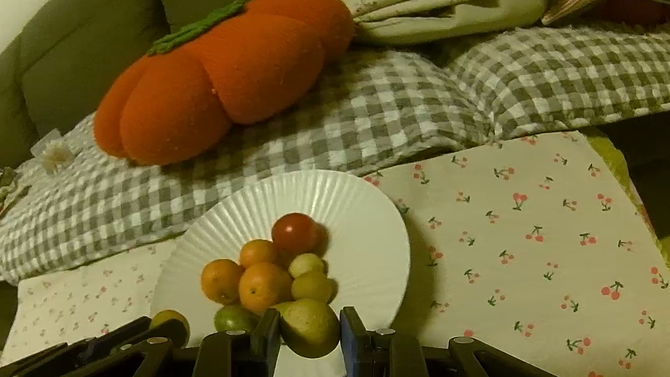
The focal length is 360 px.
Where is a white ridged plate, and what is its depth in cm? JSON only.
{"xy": [368, 247], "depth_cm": 26.0}
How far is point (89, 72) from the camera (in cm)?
76.5
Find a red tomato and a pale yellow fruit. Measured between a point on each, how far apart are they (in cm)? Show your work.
Red tomato: pixel (296, 232), depth ≈ 27.7 cm
Pale yellow fruit: pixel (304, 263), depth ≈ 27.2 cm
Difference in the image plane ≈ 2.4 cm
Depth difference = 27.7 - 27.2 = 0.5 cm
Distance = √(difference in the image plane² + depth difference²) = √(2.4² + 0.5²) = 2.5 cm
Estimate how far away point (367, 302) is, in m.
0.229
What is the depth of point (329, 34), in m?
0.351
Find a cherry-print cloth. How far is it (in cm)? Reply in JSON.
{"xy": [534, 257], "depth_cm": 22.7}
